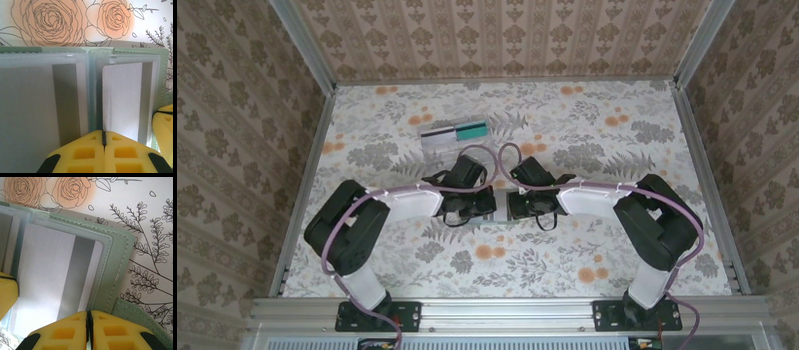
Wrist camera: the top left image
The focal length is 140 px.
Fingertips to the green card holder at (163, 72): how far (centimetres)? Format: JSON Answer: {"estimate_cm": 8.0}
